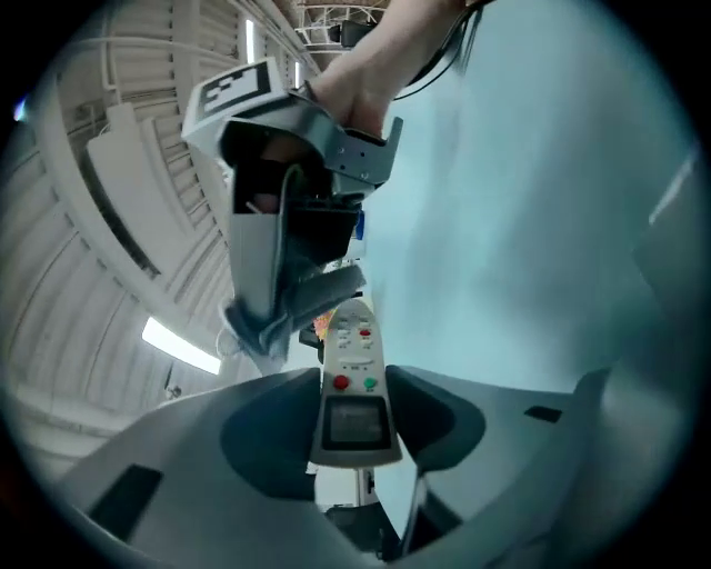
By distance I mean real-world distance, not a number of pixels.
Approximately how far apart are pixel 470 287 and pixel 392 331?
293 millimetres

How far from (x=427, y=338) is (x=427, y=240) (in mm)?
140

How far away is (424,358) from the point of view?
0.229m

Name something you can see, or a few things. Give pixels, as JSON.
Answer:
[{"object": "remote", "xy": [357, 378]}]

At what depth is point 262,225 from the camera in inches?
3.85

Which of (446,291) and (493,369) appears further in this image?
(446,291)

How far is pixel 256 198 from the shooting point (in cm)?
9.7

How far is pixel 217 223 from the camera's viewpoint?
246.8cm

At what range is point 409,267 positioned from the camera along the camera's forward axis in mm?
293

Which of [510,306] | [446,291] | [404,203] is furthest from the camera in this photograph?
[404,203]

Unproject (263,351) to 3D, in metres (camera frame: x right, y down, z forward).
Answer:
(-0.069, 0.053, 0.114)

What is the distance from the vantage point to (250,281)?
10.4cm

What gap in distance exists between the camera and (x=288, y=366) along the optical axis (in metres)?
2.868

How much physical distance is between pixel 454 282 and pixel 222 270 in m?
3.616

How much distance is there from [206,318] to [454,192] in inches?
131.67

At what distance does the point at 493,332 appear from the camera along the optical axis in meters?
0.110

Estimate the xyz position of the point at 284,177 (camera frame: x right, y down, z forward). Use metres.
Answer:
(-0.048, -0.072, 0.100)
